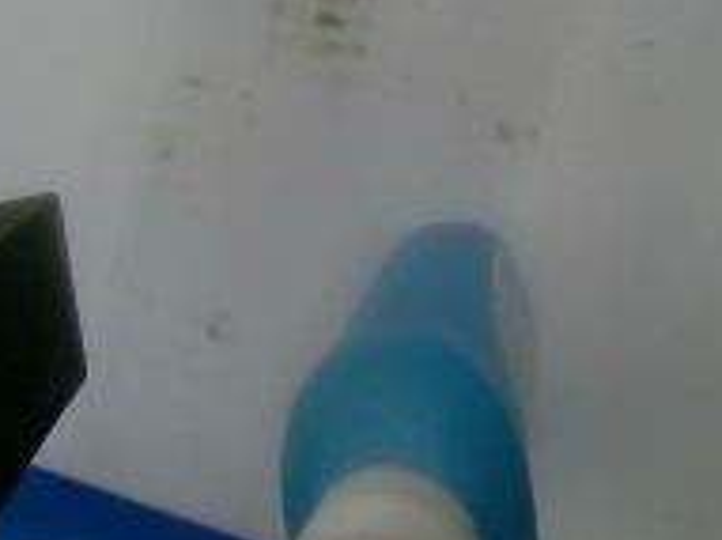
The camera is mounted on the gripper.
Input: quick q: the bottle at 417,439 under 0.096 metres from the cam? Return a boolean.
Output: false
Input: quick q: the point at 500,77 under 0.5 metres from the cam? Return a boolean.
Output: true
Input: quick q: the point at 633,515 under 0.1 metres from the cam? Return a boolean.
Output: false
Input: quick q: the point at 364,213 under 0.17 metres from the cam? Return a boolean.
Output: false
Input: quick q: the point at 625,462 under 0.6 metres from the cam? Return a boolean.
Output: true
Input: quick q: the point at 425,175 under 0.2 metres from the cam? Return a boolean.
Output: false
